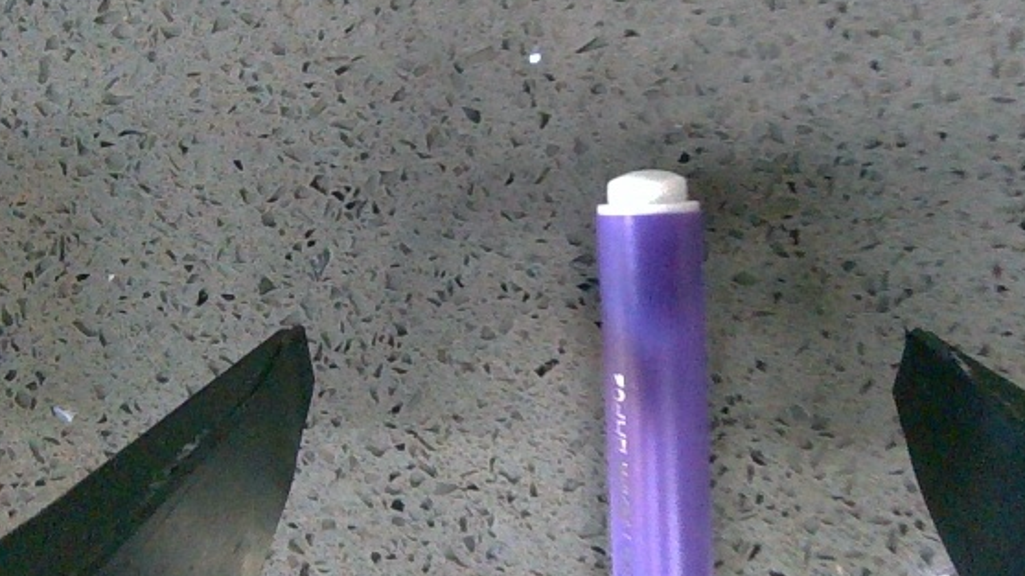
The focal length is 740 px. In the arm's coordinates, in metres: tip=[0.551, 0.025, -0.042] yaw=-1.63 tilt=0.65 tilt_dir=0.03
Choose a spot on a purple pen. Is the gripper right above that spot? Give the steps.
Purple pen: at (650, 221)
Spot straight below the gripper: (590, 350)
Gap right in the picture ≈ 0.008 m
Gap up in the picture ≈ 0.019 m
Picture right, in the arm's axes = (cos(yaw), sin(yaw)) = (cos(-1.63), sin(-1.63)) = (-0.059, -0.998)
Picture up, in the arm's axes = (-sin(yaw), cos(yaw)) = (0.998, -0.059)
Move = gap right × picture right + gap up × picture up = 0.008 × (-0.059, -0.998) + 0.019 × (0.998, -0.059) = (0.018, -0.009) m
Target = tip + move = (0.551, 0.025) + (0.018, -0.009) = (0.569, 0.016) m
Distance to move = √(0.018² + (-0.009)²) = 0.02012 m
Lined up (within 0.02 m)? 0.02012 ≥ 0.02, so no
